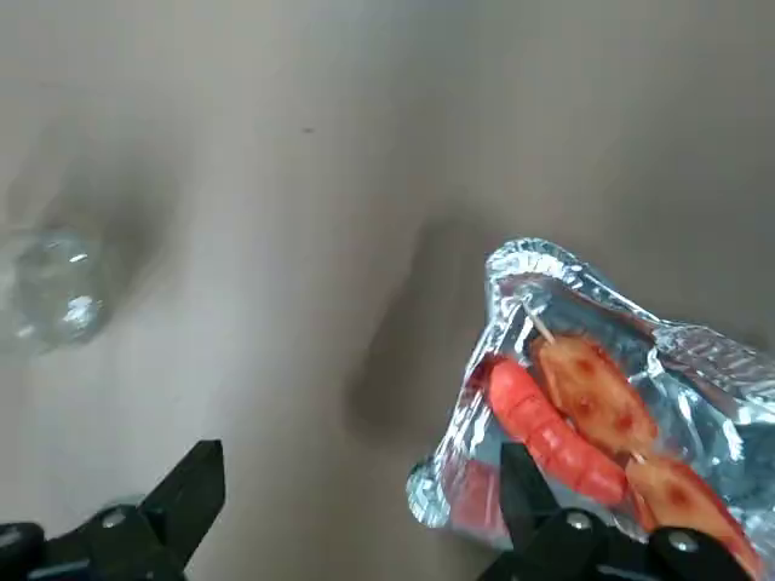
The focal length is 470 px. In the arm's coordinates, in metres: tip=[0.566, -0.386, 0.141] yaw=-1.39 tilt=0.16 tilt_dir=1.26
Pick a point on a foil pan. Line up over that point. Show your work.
Foil pan: pixel (706, 386)
Spot straight below the gripper: (410, 367)
Gap right in the image ~ 0.166 m
Gap up in the image ~ -0.004 m
Image right, in the arm's axes = (cos(yaw), sin(yaw)) = (cos(-1.39), sin(-1.39)) = (0.180, -0.984)
Image up, in the arm's axes = (-sin(yaw), cos(yaw)) = (0.984, 0.180)
Move = gap right * image right + gap up * image up = 0.166 * (0.180, -0.984) + (-0.004) * (0.984, 0.180) = (0.026, -0.164) m
Goal = tip + move = (0.566, -0.386) + (0.026, -0.164) = (0.592, -0.550) m
Length of the move = sqrt(0.026**2 + (-0.164)**2) = 0.166 m
Lined up before moving (within 0.02 m)? 0.166 >= 0.02, so no
